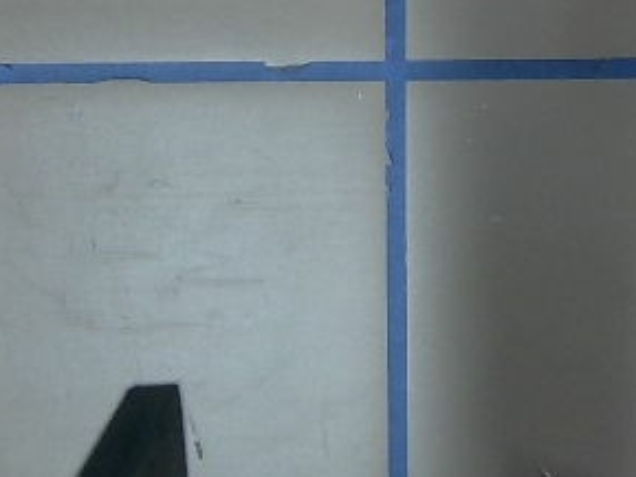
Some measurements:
The range from the camera to pixel (x=322, y=179) is 504 mm.
Along the camera's viewing axis, pixel (x=520, y=350) is 513 mm out.
Checking pixel (x=289, y=368) against pixel (x=135, y=451), the one with less depth is pixel (x=135, y=451).
The z-distance from the camera to pixel (x=467, y=429) is 526 mm.
Pixel (x=280, y=89) appears at a camera distance of 496 mm.
